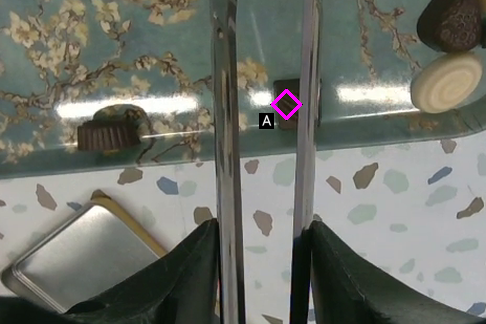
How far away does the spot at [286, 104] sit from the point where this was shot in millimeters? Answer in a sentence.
The image puts the spot at [286, 104] at a depth of 223 millimetres.
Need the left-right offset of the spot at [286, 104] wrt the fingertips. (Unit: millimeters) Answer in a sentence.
The left/right displacement of the spot at [286, 104] relative to the tool tip is 11 millimetres to the right.
